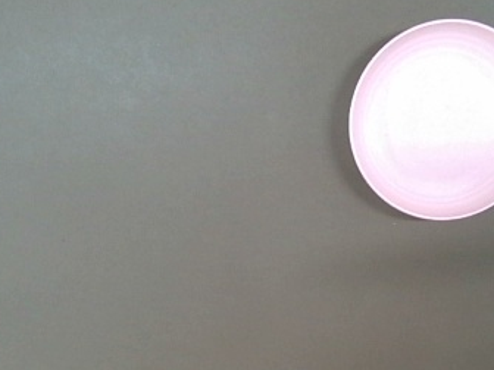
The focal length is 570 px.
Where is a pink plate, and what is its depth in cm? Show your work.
Position in the image: (449, 106)
Endpoints: (447, 19), (447, 219)
Apparent span = 219 - 19 = 200 px
Real span ≈ 19.9 cm
Depth = focal length * real span / apparent span = 570 * 19.9 / 200 = 56.7 cm
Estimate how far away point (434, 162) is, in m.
0.602
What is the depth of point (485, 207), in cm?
59.9
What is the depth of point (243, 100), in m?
0.595
